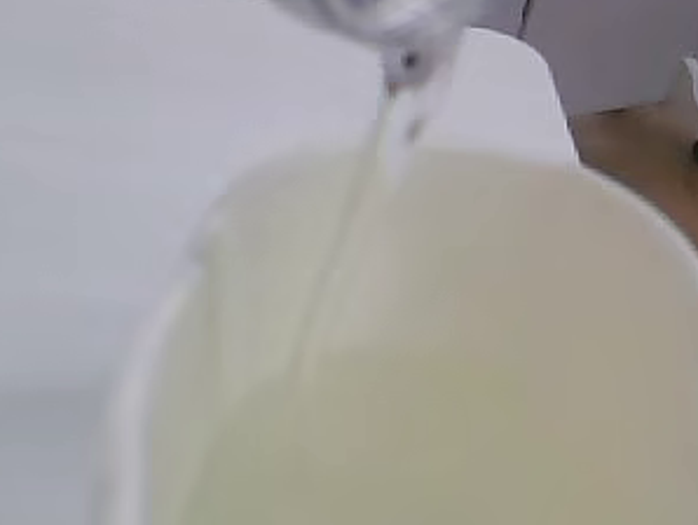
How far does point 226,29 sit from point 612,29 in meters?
1.43

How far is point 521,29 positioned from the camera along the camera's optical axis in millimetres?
1753

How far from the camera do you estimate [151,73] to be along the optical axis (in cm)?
43.7

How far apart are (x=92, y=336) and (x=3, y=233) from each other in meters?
0.05

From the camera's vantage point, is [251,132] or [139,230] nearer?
[139,230]

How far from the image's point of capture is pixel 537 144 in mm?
436

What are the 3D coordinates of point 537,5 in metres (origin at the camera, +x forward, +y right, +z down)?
(1.738, 0.280, -0.379)

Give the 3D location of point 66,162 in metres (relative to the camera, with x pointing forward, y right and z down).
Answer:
(0.381, -0.092, -0.032)

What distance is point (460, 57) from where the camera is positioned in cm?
48.5

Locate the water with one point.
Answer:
(366,207)

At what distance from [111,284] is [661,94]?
1.71m

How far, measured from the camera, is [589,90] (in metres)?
1.87

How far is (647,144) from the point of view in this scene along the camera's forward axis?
6.189 feet

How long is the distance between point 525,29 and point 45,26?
138.3 centimetres

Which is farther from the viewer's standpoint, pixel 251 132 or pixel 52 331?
pixel 251 132

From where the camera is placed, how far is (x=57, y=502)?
26.5 centimetres

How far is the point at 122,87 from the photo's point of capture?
0.43 meters
